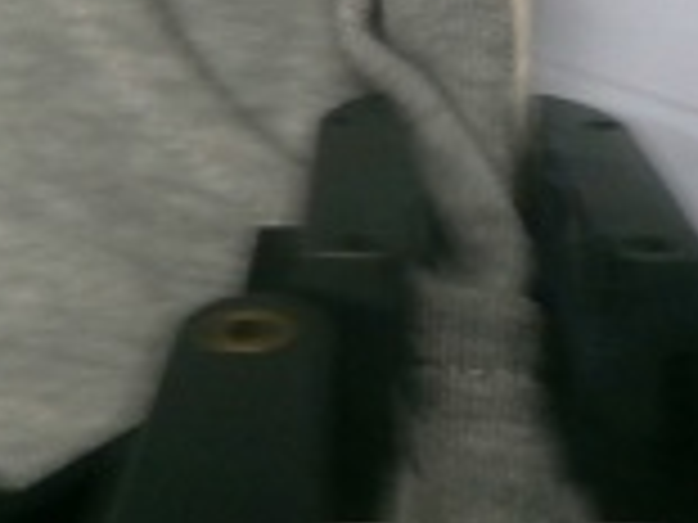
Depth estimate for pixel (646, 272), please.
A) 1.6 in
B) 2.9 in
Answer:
B
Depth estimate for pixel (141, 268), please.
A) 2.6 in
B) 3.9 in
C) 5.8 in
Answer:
B
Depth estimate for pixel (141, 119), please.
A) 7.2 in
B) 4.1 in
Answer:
B
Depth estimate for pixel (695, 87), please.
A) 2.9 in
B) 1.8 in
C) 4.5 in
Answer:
C
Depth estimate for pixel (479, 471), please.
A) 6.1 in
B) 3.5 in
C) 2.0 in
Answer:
B
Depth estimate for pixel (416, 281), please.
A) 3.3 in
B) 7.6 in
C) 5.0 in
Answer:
A
